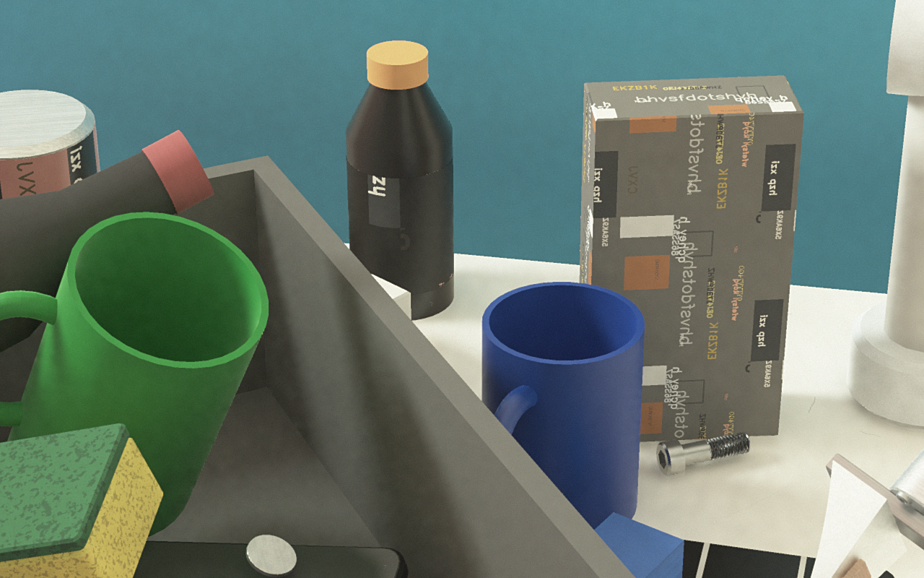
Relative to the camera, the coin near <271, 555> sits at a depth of 83 cm.
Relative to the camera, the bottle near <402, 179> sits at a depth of 104 cm.
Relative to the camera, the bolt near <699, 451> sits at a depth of 96 cm.
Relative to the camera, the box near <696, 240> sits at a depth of 94 cm.
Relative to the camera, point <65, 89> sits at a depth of 133 cm.
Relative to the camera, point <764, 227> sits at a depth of 94 cm.
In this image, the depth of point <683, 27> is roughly 122 cm.
